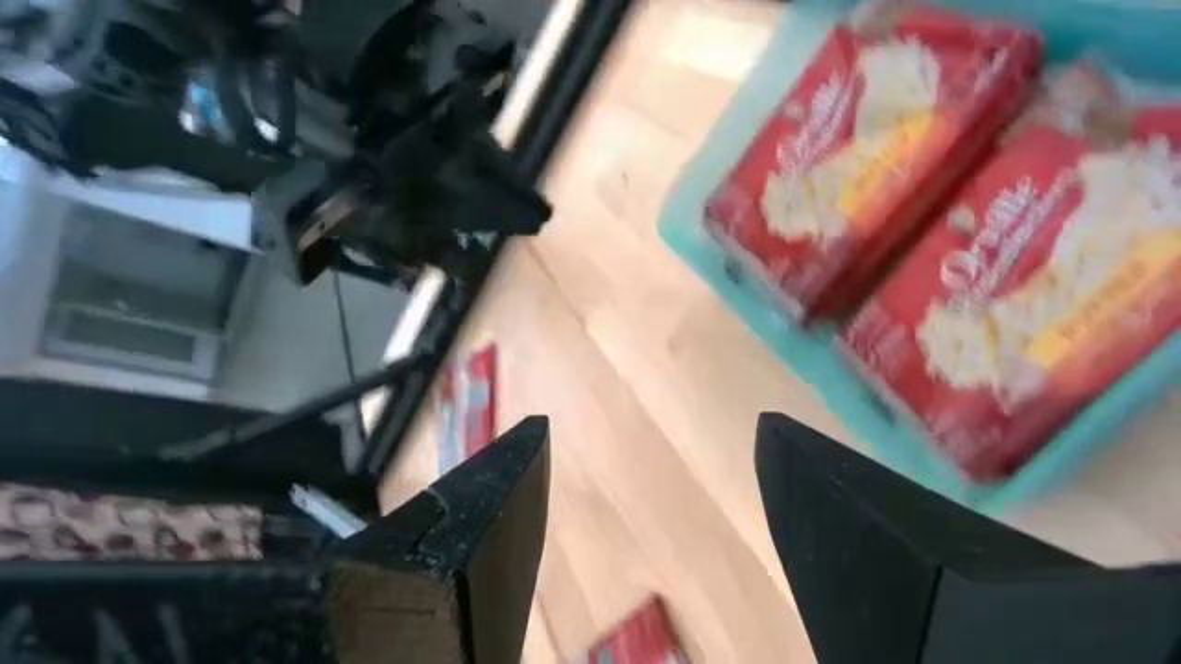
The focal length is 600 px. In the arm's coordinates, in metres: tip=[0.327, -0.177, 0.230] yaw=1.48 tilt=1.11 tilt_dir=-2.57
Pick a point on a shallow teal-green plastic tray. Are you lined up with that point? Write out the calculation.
Shallow teal-green plastic tray: at (1121, 30)
Spot straight below the gripper: (1027, 523)
Offset right in the image ≈ 0.080 m
Offset up in the image ≈ 0.181 m
Image right, in the arm's axes = (cos(yaw), sin(yaw)) = (cos(1.48), sin(1.48)) = (0.091, 0.996)
Image up, in the arm's axes = (-sin(yaw), cos(yaw)) = (-0.996, 0.091)
Move = offset right × image right + offset up × image up = 0.080 × (0.091, 0.996) + 0.181 × (-0.996, 0.091) = (-0.173, 0.096) m
New position = tip + move = (0.327, -0.177) + (-0.173, 0.096) = (0.154, -0.081) m
Distance to move = √((-0.173)² + 0.096²) = 0.198 m
Lined up (within 0.02 m)? 0.198 ≥ 0.02, so no
